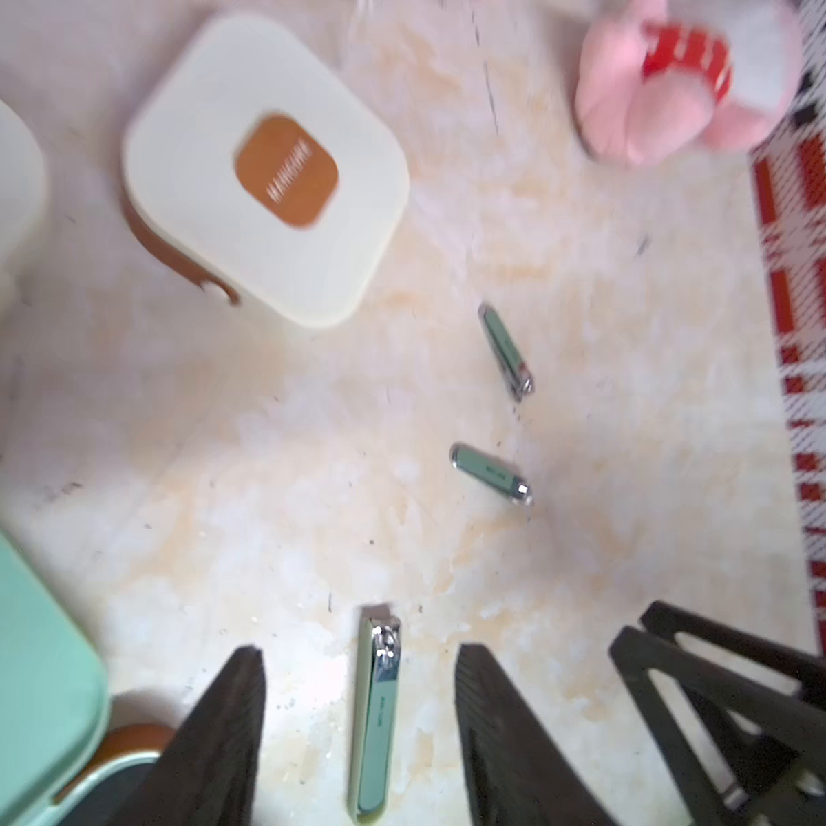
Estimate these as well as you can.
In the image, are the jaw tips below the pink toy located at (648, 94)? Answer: Yes.
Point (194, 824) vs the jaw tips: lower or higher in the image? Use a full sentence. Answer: In the image, point (194, 824) appears lower than the jaw tips.
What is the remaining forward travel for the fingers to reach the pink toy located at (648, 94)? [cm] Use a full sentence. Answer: Projected onto the approach axis, the distance from the fingertips to the pink toy located at (648, 94) comes to 26.3 centimeters.
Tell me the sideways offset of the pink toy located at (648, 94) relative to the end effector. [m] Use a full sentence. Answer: Centering the tool tip on the pink toy located at (648, 94) calls for a sideways translation of 0.175 meters right.
